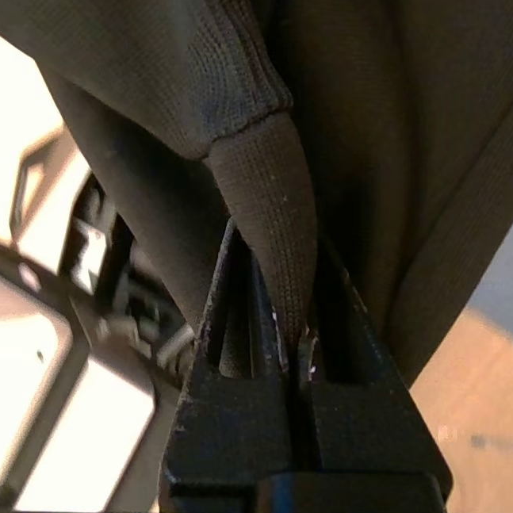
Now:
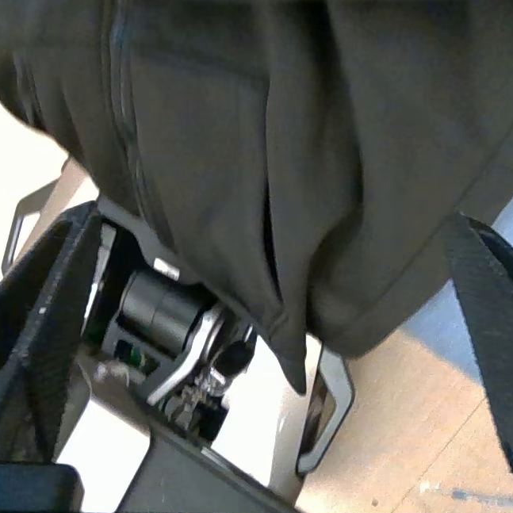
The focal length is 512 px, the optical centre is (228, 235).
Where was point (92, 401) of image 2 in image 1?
[91, 359]
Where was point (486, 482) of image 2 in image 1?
[506, 427]
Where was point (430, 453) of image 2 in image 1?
[450, 400]
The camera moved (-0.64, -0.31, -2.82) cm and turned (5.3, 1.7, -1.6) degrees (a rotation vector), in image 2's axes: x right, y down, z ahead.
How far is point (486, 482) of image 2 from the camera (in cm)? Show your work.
Match in image 1: (506, 427)
Lens distortion: small
With the camera's turn undone = (506, 427) rotated by (-5.3, -1.7, 1.6) degrees = (491, 487)
Parallax in x = 491 - 486 = 5 px, too small to triangulate
Depth ≈ 84.8 cm
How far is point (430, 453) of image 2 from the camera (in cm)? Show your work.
Match in image 1: (450, 400)
Lens distortion: small
With the camera's turn undone = (450, 400) rotated by (-5.3, -1.7, 1.6) degrees = (434, 458)
Parallax in y = 458 - 453 = 5 px, too small to triangulate
Depth ≈ 88.4 cm
